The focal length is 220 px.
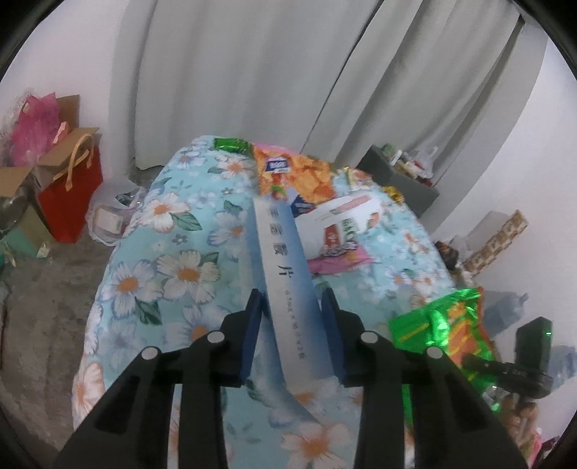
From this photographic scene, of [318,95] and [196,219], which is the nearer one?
[196,219]

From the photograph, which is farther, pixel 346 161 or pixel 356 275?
pixel 346 161

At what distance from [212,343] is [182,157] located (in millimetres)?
350

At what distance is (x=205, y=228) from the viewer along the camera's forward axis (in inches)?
9.48

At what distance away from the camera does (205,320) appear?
0.175 metres

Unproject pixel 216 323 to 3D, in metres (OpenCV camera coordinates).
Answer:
(-0.061, 0.069, 0.178)

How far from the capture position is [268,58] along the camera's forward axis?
0.713 m

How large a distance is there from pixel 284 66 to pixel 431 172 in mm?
1269

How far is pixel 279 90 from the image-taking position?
2.755ft

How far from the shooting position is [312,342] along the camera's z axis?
112 millimetres

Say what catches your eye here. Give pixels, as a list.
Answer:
- upright blue box (284, 274)

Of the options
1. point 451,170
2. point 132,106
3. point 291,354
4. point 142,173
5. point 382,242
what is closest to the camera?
point 291,354

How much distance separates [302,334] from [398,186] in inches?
50.96

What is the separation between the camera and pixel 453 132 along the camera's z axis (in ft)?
3.944

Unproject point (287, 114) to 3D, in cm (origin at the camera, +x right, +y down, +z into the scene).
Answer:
(0.0, -62.6, 94.5)

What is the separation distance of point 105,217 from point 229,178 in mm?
662

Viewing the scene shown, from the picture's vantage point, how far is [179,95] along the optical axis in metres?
0.748

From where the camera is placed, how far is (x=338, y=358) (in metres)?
0.075
